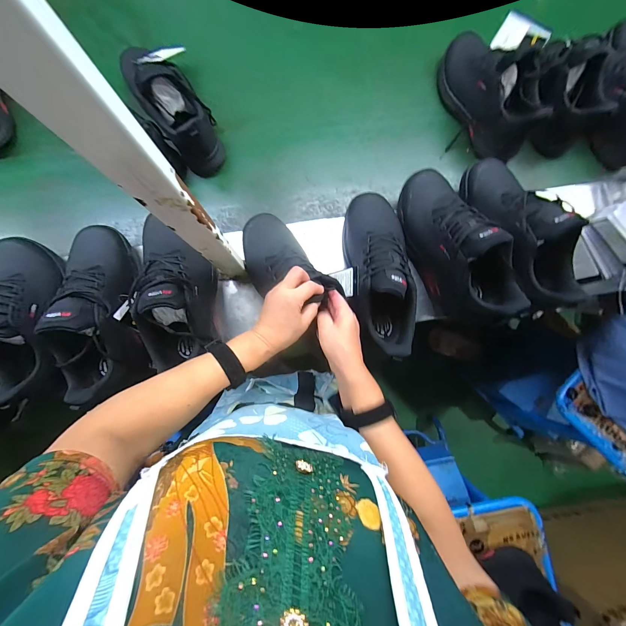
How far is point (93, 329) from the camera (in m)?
0.414
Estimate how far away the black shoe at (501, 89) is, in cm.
57.7
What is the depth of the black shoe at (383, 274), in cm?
48.7
